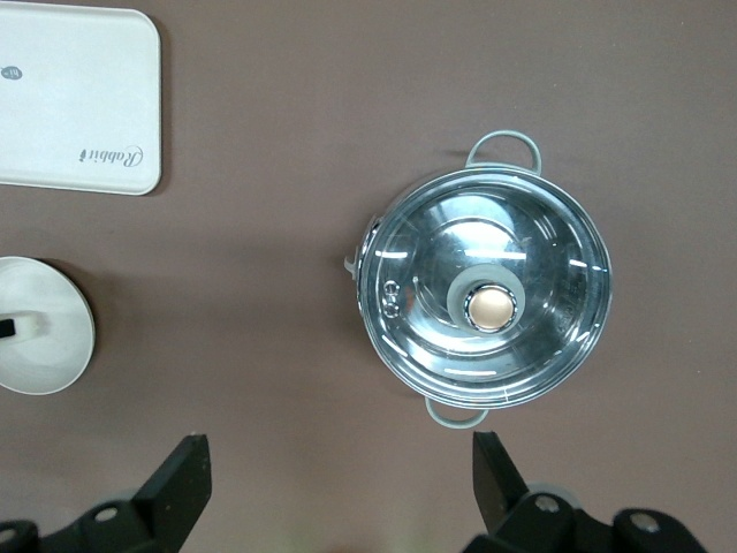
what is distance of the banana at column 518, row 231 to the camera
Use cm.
can't see any banana
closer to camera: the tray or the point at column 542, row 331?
the point at column 542, row 331
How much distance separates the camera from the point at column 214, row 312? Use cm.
60.6 cm
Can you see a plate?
yes
